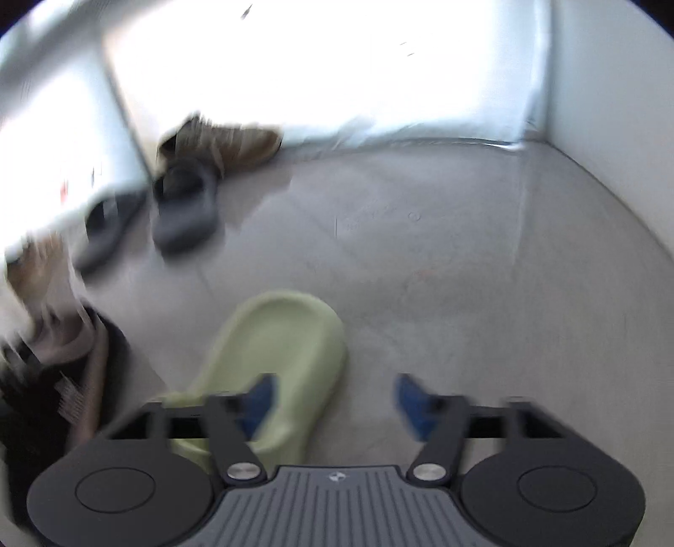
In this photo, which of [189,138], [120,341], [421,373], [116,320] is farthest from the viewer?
[189,138]

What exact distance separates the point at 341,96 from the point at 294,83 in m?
0.088

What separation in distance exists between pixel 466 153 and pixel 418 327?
0.394 meters

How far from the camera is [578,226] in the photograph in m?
0.312

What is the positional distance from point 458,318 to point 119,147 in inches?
27.36

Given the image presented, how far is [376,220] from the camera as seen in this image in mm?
362

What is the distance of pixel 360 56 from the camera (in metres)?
0.416

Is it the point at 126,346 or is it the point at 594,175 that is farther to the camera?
the point at 594,175

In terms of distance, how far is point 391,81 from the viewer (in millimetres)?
448

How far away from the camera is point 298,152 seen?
53.6 cm

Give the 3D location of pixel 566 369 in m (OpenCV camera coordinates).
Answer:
(0.182, 0.051, 0.200)

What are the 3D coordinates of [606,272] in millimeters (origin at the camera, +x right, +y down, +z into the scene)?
(301, -38, 256)

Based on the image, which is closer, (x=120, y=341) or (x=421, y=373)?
(x=421, y=373)

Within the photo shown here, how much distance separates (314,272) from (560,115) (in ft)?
1.964

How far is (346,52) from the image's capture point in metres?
0.411

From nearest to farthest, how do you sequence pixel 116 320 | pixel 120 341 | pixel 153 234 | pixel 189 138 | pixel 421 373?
pixel 421 373 < pixel 120 341 < pixel 116 320 < pixel 153 234 < pixel 189 138

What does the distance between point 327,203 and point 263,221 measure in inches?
3.52

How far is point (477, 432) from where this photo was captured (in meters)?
0.082

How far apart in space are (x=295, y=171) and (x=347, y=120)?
143 mm

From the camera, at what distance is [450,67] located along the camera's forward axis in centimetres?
41.5

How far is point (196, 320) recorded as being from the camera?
0.974 ft

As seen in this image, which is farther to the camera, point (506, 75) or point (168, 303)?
point (506, 75)

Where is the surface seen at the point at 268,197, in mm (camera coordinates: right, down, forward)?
(-104, -162, 448)
